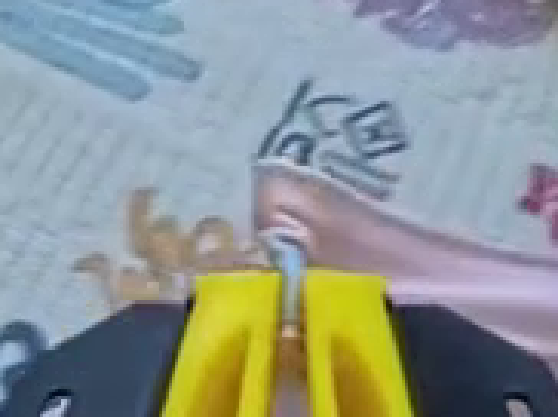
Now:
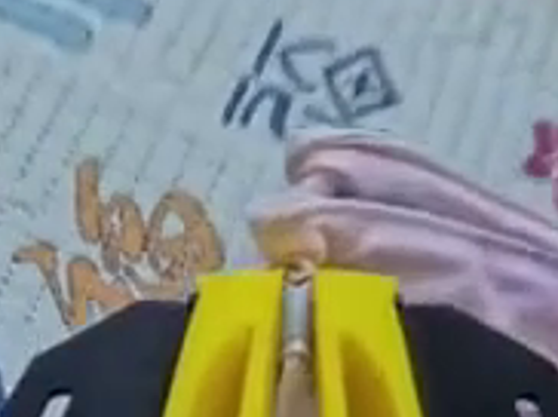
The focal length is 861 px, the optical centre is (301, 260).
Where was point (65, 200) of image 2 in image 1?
[120, 222]
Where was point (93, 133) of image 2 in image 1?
[147, 169]
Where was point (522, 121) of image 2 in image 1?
[520, 164]
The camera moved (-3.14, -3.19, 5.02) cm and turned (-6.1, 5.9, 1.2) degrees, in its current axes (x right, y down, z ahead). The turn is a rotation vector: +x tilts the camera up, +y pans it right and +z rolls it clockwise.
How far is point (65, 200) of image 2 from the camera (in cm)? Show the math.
Match in image 1: (120, 222)
Lens distortion: small
With the camera's turn undone = (120, 222) rotated by (6.1, -5.9, -1.2) degrees = (21, 132)
Parallax in y = 132 - 200 = -68 px
Pixels from centre = 132 - 260 = -128 px
Depth = (focal length * move down - pixels from centre * move ahead) / parallax = (861 * (-3.19) - (-128) * 5.02) / (-68) = (-2746.59 - (-642.56)) / (-68) = -2104.03 / (-68) = 30.9 cm
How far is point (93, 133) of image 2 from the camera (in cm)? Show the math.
Match in image 1: (147, 169)
Lens distortion: small
With the camera's turn undone = (147, 169) rotated by (6.1, -5.9, -1.2) degrees = (47, 76)
Parallax in y = 76 - 133 = -57 px
Pixels from centre = 76 - 260 = -184 px
Depth = (focal length * move down - pixels from centre * move ahead) / parallax = (861 * (-3.19) - (-184) * 5.02) / (-57) = (-2746.59 - (-923.68)) / (-57) = -1822.91 / (-57) = 32.0 cm
